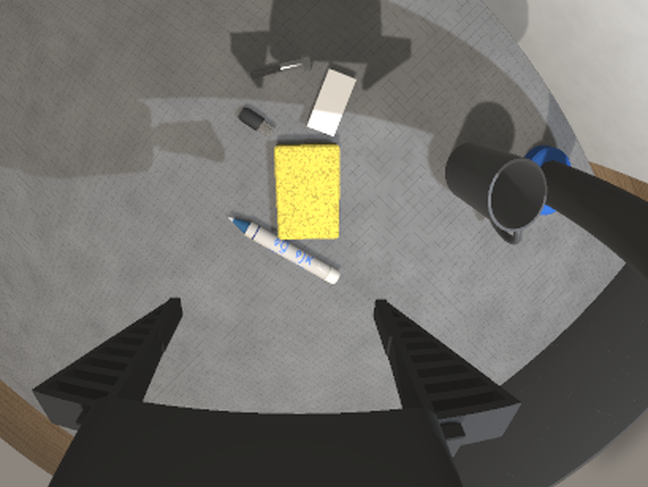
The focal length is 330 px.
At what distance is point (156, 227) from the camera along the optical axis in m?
0.379

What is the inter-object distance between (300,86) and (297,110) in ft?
0.086

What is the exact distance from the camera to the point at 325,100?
313 millimetres

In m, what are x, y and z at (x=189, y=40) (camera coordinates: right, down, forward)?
(-0.141, -0.222, 0.294)

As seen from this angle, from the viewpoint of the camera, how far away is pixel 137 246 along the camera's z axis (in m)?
0.388

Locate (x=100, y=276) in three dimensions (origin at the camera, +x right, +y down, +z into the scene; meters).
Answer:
(-0.321, 0.049, 0.404)

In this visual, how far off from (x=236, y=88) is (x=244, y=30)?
0.065 metres

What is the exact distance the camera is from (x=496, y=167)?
0.883ft

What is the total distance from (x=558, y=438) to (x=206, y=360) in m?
0.576

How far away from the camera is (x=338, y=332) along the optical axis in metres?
0.454

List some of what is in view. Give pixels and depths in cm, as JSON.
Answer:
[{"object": "block", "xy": [331, 102], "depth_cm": 31.4}, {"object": "mug", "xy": [509, 192], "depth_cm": 33.6}, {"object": "bolt", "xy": [284, 67], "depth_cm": 30.4}, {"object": "sponge", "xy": [308, 191], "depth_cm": 34.7}, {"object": "marker", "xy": [287, 249], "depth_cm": 38.1}, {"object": "plug", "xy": [255, 121], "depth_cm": 32.3}]

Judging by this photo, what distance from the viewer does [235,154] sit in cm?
35.0

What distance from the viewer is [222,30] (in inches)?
11.56

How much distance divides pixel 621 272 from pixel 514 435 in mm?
351

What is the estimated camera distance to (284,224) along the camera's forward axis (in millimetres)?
361
